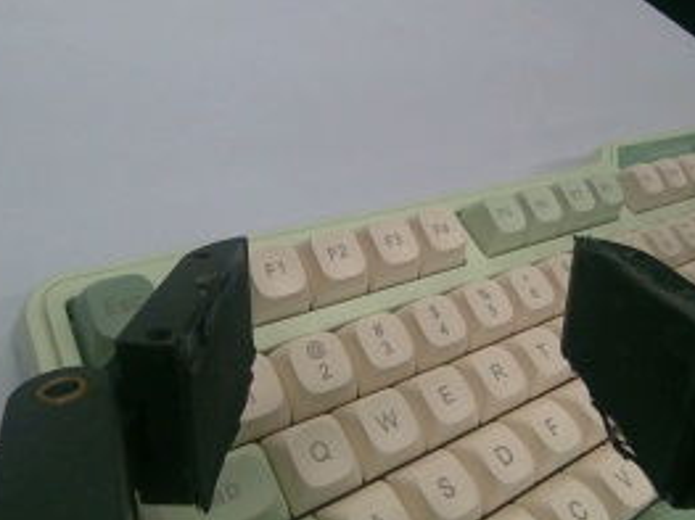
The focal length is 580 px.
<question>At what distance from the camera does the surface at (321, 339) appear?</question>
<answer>0.138 m</answer>
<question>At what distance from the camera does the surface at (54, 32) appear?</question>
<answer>0.249 m</answer>
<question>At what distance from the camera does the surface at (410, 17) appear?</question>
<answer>0.363 m</answer>
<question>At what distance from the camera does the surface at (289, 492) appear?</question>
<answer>0.117 m</answer>
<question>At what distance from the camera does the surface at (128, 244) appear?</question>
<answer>0.186 m</answer>
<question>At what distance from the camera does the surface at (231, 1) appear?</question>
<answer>0.310 m</answer>
